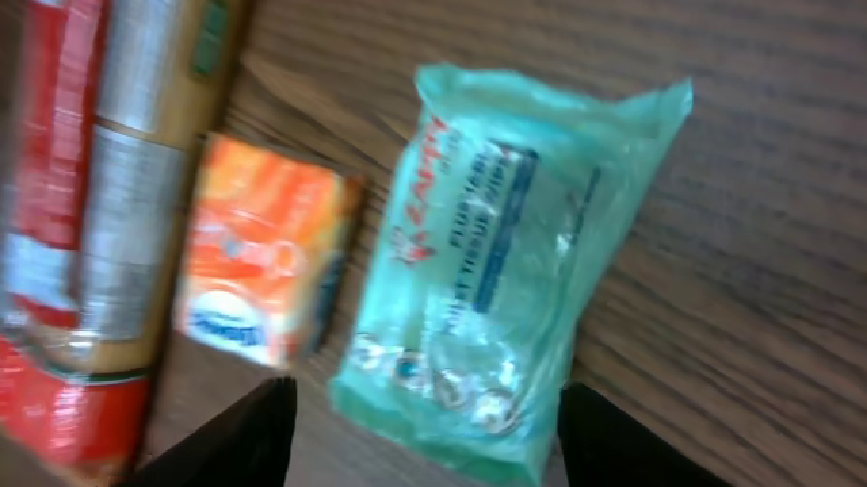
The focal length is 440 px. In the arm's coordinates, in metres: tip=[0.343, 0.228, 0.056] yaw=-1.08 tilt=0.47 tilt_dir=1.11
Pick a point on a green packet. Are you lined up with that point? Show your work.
Green packet: at (531, 157)
Where the gripper would land: (466, 350)
Offset right in the picture: about 0.018 m
Offset up in the picture: about 0.057 m
Picture right, in the arm's axes = (cos(yaw), sin(yaw)) = (cos(-1.08), sin(-1.08)) = (0.471, -0.882)
Picture up, in the arm's axes = (-sin(yaw), cos(yaw)) = (0.882, 0.471)
Move = offset right * picture right + offset up * picture up = 0.018 * (0.471, -0.882) + 0.057 * (0.882, 0.471) = (0.059, 0.011) m
Goal = tip + move = (0.343, 0.228) + (0.059, 0.011) = (0.402, 0.239) m
Distance to move = sqrt(0.059^2 + 0.011^2) = 0.060 m
Lined up (within 0.02 m)? 0.060 >= 0.02, so no
